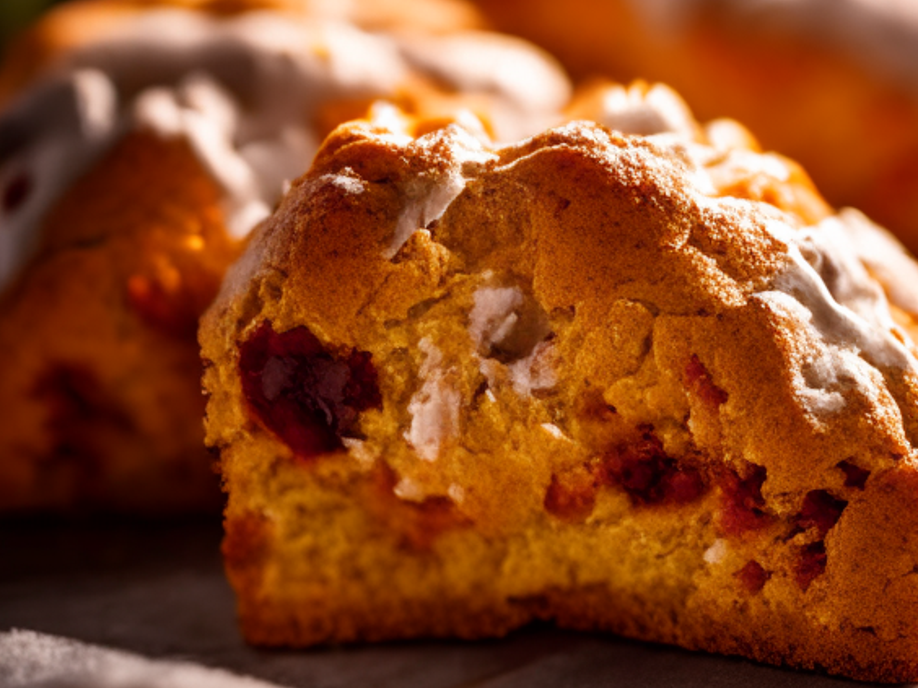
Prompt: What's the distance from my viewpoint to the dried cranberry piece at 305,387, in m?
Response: Close to 0.199 meters.

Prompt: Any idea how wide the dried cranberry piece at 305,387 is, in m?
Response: Around 0.013 meters across.

